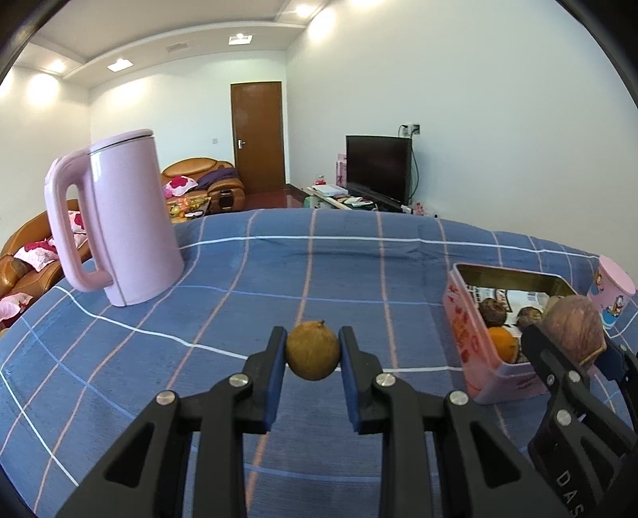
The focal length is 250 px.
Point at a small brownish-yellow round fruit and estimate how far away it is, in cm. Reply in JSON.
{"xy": [313, 351], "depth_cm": 10.5}
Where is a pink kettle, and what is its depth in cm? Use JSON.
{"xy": [120, 223], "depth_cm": 21.9}
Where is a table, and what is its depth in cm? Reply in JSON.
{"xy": [239, 287], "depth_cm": 29.0}
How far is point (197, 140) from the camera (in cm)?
328.7
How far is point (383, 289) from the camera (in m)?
0.278
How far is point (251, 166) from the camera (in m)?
3.851
